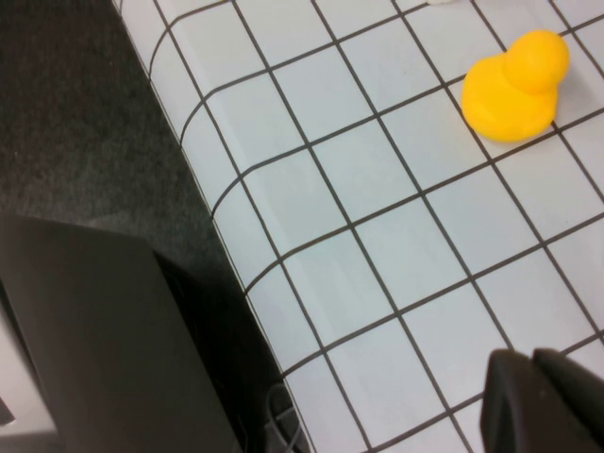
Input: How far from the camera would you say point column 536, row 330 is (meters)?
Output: roughly 0.302 meters
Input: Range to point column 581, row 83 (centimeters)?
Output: roughly 33.9 centimeters
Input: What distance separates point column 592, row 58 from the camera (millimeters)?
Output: roughly 344 millimeters
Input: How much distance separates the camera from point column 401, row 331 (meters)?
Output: roughly 0.304 meters
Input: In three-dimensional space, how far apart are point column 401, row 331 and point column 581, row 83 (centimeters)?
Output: roughly 18.4 centimeters
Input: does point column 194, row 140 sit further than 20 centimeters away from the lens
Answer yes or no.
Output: yes
